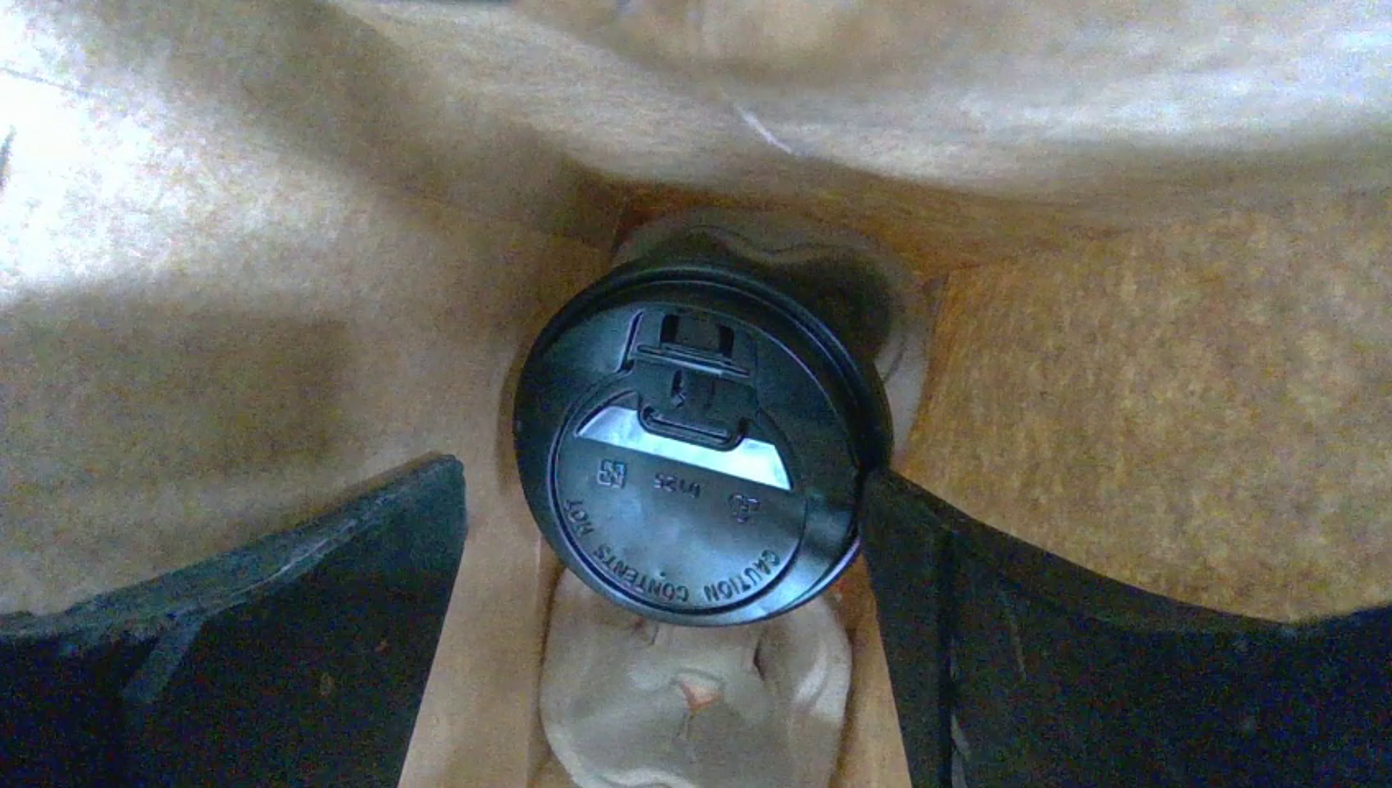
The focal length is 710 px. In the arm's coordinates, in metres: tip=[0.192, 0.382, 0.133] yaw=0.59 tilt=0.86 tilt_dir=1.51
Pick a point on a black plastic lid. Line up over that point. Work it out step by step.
Black plastic lid: pixel (703, 426)
Where the gripper would land: (627, 457)
Offset right in the image ≈ 0.012 m
Offset up in the image ≈ 0.009 m
Image right, in the arm's axes = (cos(yaw), sin(yaw)) = (cos(0.59), sin(0.59)) = (0.831, 0.556)
Image up, in the arm's axes = (-sin(yaw), cos(yaw)) = (-0.556, 0.831)
Move = offset right · image right + offset up · image up = 0.012 · (0.831, 0.556) + 0.009 · (-0.556, 0.831) = (0.005, 0.014) m
Target = tip + move = (0.192, 0.382) + (0.005, 0.014) = (0.197, 0.396) m
Length of the move = √(0.005² + 0.014²) = 0.015 m
Lined up to begin with (within 0.02 m)? 0.015 < 0.02, so yes
